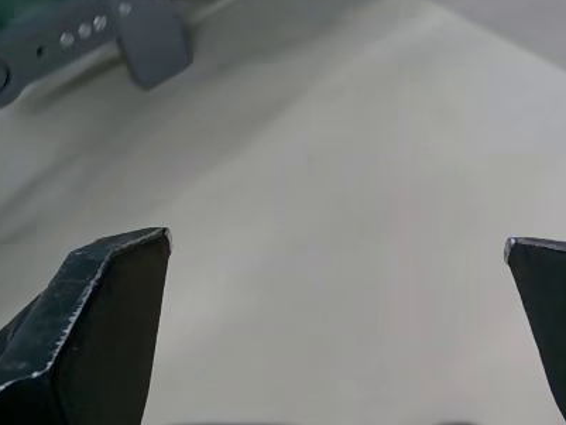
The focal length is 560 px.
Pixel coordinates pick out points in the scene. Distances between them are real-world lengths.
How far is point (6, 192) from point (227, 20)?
181 mm

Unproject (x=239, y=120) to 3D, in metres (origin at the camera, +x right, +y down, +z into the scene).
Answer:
(-0.024, -0.052, 0.316)

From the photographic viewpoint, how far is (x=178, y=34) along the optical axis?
0.34 meters

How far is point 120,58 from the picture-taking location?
366mm

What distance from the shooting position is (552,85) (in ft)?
0.99

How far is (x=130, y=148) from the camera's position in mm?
313

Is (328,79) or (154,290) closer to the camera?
(154,290)

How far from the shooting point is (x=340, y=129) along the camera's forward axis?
0.30 m

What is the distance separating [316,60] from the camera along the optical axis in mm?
342

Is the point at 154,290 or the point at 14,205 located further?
the point at 14,205

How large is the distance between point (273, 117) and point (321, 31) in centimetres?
8.5

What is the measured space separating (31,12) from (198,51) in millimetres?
104

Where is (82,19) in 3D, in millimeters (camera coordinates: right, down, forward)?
(-105, -102, 296)

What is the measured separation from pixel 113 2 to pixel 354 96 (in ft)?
0.46

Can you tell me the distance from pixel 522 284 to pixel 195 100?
265 millimetres

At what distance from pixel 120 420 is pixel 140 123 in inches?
10.66

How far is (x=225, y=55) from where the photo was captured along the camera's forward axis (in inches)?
14.04

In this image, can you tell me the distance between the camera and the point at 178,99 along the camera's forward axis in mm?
334

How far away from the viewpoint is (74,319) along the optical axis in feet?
0.21

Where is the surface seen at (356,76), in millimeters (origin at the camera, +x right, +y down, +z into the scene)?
(43, -79, 327)
